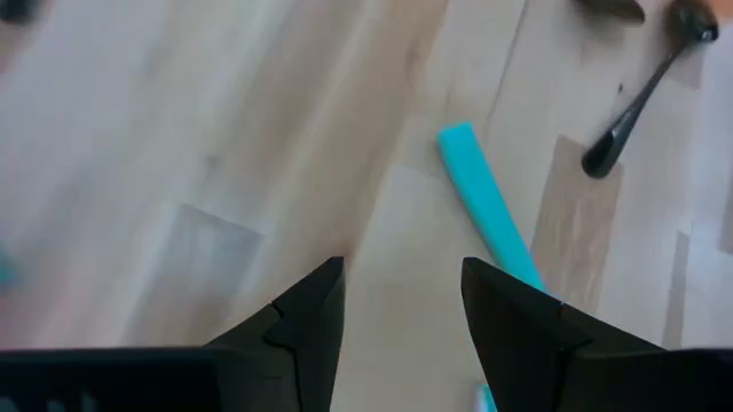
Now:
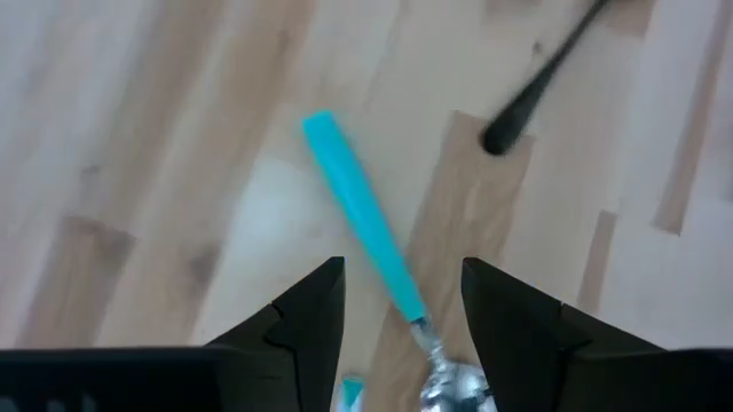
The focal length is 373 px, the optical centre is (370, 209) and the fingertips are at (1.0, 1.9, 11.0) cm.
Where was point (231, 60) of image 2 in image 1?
[363, 66]
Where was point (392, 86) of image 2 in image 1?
[508, 107]
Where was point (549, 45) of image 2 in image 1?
[629, 88]
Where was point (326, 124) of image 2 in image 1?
[465, 131]
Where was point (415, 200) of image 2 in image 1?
[532, 212]
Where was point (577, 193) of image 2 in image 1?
[659, 216]
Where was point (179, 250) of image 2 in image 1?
[310, 248]
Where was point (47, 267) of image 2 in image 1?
[160, 260]
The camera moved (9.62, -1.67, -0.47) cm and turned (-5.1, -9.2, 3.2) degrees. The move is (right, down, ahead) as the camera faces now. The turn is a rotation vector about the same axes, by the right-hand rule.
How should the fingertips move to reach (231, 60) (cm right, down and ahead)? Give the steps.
Same point in image 1: (363, 66)
Lens distortion: small
With the camera's turn undone = (363, 66) rotated by (5.1, 9.2, -3.2) degrees = (415, 24)
Shift in x = 415 - 231 = 184 px
Pixels from centre = 415 - 370 = 45 px
Depth = (focal length · move right - pixels from centre · move ahead) / shift = (373 · 9.62 - 45 · (-0.47)) / 184 = (3588.26 - (-21.15)) / 184 = 3609.41 / 184 = 19.6 cm
Right of the camera = (x - centre x) · depth / focal length = (231 - 370) · 19.6 / 373 = -7.3 cm
Down from the camera = (y - centre y) · depth / focal length = (60 - 209) · 19.6 / 373 = -7.8 cm
Offset = (right, down, depth) - fingertips = (-7.3, -7.8, 19.6) - (1.0, 1.9, 11.0) = (-8.3, -9.7, 8.6) cm
Between the fingers? no
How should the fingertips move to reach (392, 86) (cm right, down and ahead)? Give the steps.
Same point in image 1: (508, 107)
Lens distortion: small
With the camera's turn undone = (508, 107) rotated by (5.1, 9.2, -3.2) degrees = (579, 50)
Shift in x = 579 - 392 = 187 px
Pixels from centre = 579 - 370 = 209 px
Depth = (focal length · move right - pixels from centre · move ahead) / shift = (373 · 9.62 - 209 · (-0.47)) / 187 = (3588.26 - (-98.23)) / 187 = 3686.49 / 187 = 19.7 cm
Right of the camera = (x - centre x) · depth / focal length = (392 - 370) · 19.7 / 373 = 1.2 cm
Down from the camera = (y - centre y) · depth / focal length = (86 - 209) · 19.7 / 373 = -6.5 cm
Offset = (right, down, depth) - fingertips = (1.2, -6.5, 19.7) - (1.0, 1.9, 11.0) = (0.2, -8.4, 8.7) cm
Between the fingers? no
